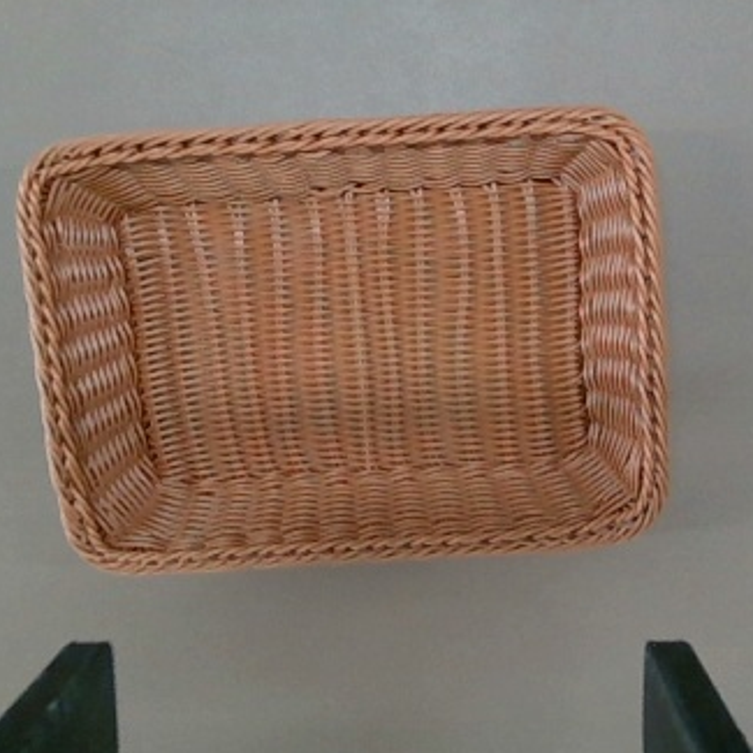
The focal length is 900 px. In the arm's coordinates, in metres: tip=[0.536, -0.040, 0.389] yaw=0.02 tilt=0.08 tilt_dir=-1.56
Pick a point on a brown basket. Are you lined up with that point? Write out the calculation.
Brown basket: at (330, 337)
Going straight down, the gripper lands at: (421, 319)
Gap right in the picture ≈ -0.055 m
Gap up in the picture ≈ -0.010 m
Picture right, in the arm's axes = (cos(yaw), sin(yaw)) = (cos(0.02), sin(0.02)) = (1.000, 0.020)
Picture up, in the arm's axes = (-sin(yaw), cos(yaw)) = (-0.020, 1.000)
Move = gap right · picture right + gap up · picture up = -0.055 · (1.000, 0.020) + (-0.010) · (-0.020, 1.000) = (-0.055, -0.011) m
Target = tip + move = (0.536, -0.040) + (-0.055, -0.011) = (0.481, -0.051) m
Distance to move = √((-0.055)² + (-0.011)²) = 0.056 m
Lined up (within 0.02 m)? 0.056 ≥ 0.02, so no
